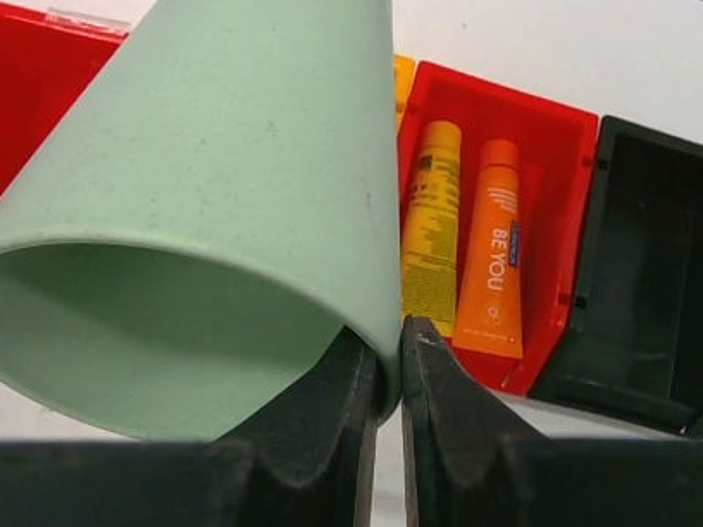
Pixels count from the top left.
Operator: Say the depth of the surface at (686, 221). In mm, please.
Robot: Approx. 484 mm
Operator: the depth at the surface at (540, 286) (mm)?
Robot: Approx. 415 mm
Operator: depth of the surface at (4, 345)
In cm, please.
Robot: Approx. 14.4 cm
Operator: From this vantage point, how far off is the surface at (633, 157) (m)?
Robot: Approx. 0.436 m
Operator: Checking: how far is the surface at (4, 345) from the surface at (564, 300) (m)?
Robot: Approx. 0.313 m
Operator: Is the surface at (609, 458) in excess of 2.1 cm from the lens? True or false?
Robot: True
